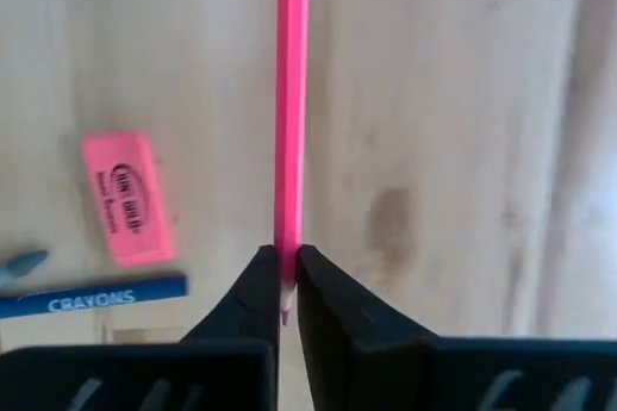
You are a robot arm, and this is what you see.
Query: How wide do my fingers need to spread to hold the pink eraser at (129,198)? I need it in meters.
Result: 0.02
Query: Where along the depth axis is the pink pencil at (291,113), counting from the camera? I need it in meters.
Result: 0.10
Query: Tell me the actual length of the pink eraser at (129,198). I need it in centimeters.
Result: 5
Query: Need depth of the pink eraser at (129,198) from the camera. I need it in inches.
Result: 5
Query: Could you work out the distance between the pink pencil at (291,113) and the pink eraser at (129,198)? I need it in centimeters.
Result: 7
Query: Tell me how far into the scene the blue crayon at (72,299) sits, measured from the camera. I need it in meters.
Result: 0.14
